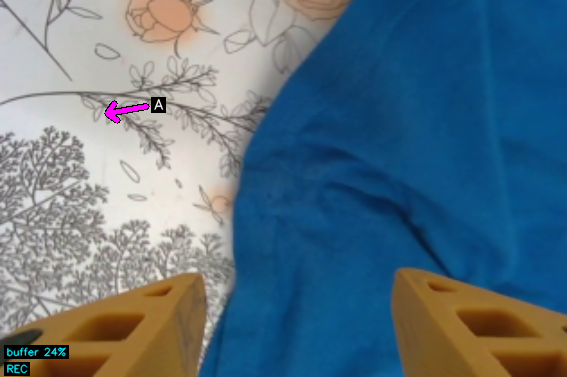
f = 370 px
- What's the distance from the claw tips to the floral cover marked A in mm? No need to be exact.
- The floral cover marked A is 80 mm away.
